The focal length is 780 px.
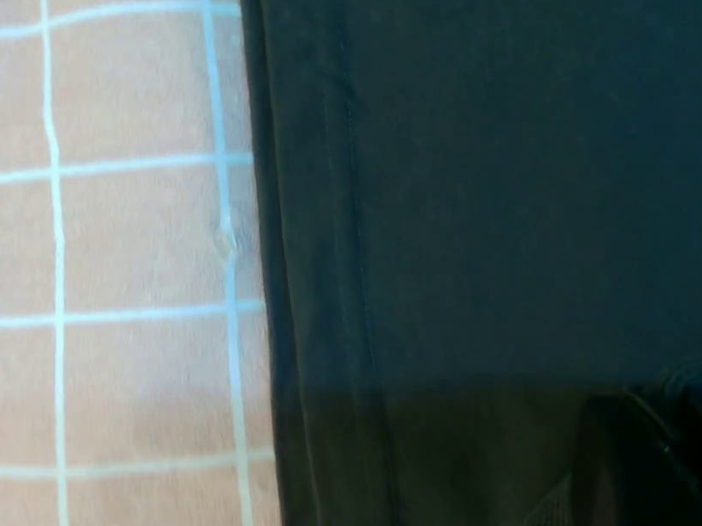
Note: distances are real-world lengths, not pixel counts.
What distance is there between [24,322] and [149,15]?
90 mm

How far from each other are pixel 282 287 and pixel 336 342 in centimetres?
2.0

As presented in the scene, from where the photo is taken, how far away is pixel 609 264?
0.653 ft

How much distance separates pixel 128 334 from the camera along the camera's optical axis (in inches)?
8.33

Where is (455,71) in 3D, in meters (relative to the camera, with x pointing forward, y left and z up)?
(0.203, -0.027, 0.050)

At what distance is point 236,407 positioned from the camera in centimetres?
21.0

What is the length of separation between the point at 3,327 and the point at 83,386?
27 mm

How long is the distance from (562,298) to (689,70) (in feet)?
0.218

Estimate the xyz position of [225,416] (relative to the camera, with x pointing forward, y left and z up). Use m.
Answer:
(0.210, 0.034, -0.041)

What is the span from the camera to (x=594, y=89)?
0.655ft

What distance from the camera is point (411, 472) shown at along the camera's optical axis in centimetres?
20.2

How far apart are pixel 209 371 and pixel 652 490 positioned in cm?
14.0

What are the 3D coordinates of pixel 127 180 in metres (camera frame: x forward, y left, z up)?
(0.212, 0.061, 0.022)

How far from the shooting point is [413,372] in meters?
0.202

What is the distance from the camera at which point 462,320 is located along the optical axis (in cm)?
20.2

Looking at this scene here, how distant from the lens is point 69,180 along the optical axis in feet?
0.697

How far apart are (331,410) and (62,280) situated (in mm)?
81

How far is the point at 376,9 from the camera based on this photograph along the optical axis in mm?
205
